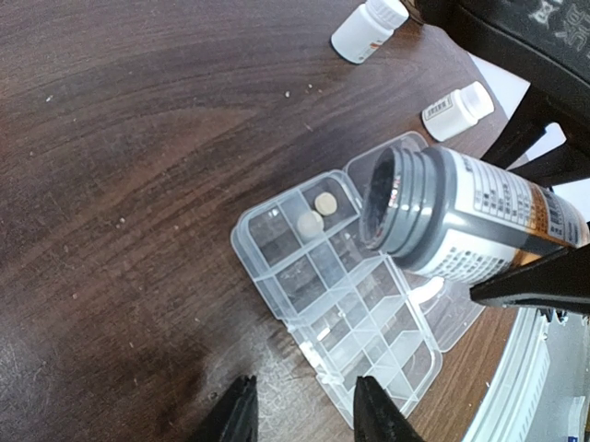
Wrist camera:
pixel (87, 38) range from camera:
11 cm
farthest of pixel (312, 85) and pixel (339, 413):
pixel (312, 85)
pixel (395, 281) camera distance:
17 cm
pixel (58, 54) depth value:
10 cm
